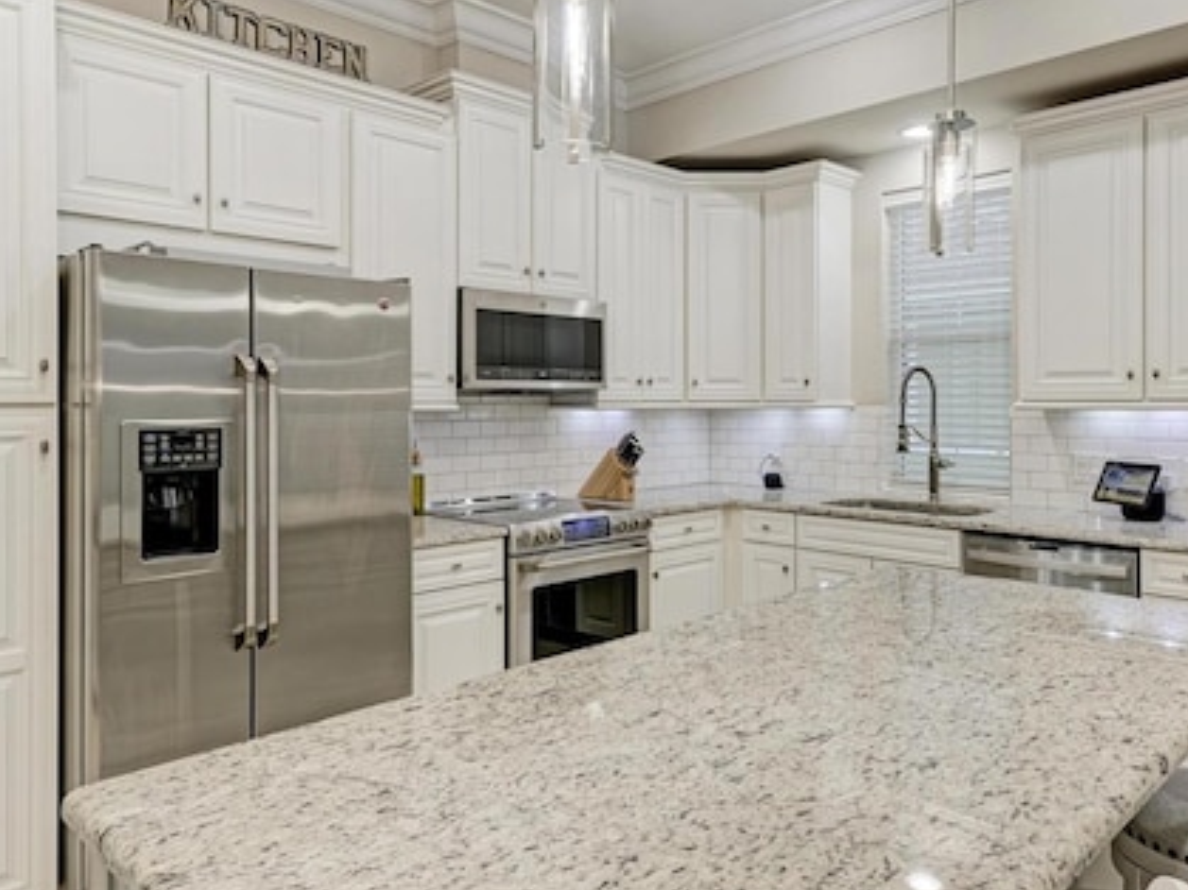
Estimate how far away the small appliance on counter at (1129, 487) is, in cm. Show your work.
Edge pixels: (1092, 492), (1166, 492)
Real size ~ 27.7 cm
Apparent size = 1166 - 1092 = 74 px
Focal length ~ 930 px
Depth = focal length * real size / apparent size = 930 * 27.7 / 74 = 348.1 cm
